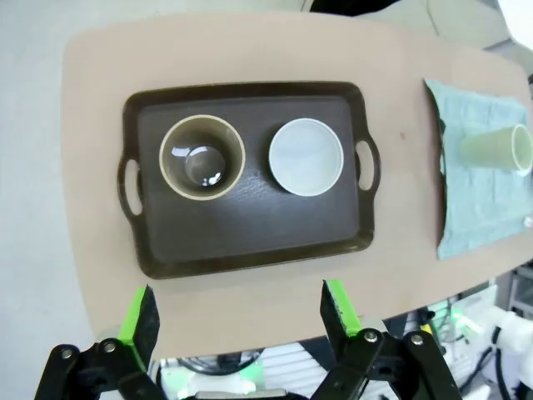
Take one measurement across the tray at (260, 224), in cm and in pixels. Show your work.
Physical size ≈ 28.6 cm
Edge pixels: (238, 83), (259, 265)
Size in the image = √((259 − 238)² + (265 − 83)²) = 183 px
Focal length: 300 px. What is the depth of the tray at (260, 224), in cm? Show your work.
Depth = focal length × physical size ÷ size in the image = 300 × 28.6 ÷ 183 = 46.9 cm
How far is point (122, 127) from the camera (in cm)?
41.4
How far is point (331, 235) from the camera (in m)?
0.506
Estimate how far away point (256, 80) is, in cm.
46.8
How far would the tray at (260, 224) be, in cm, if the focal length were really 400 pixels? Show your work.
Depth = focal length × physical size ÷ size in the image = 400 × 28.6 ÷ 183 = 62.5 cm
